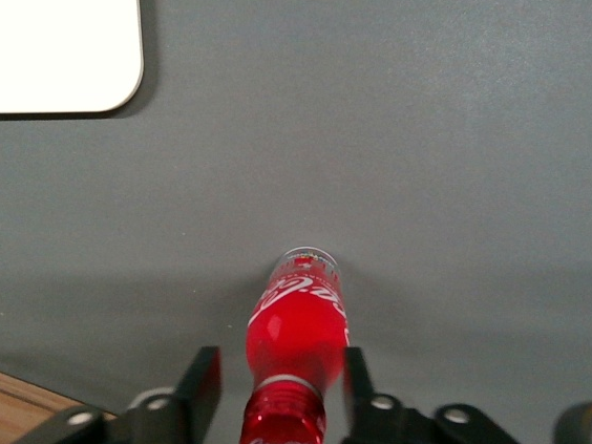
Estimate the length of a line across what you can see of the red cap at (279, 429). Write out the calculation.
Actual span ≈ 2.5 cm
Edge pixels: (244, 424), (322, 437)
Span in the image = √((322 - 244)² + (437 - 424)²) = 79 px
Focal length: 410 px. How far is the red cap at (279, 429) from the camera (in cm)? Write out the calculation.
Distance = focal length · actual span / span in the image = 410 · 2.5 / 79 = 13.0 cm
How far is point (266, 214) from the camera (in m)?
0.303
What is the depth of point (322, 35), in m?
0.281
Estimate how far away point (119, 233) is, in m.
0.308
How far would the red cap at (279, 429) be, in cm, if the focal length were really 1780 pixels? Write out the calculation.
Distance = focal length · actual span / span in the image = 1780 · 2.5 / 79 = 56.3 cm
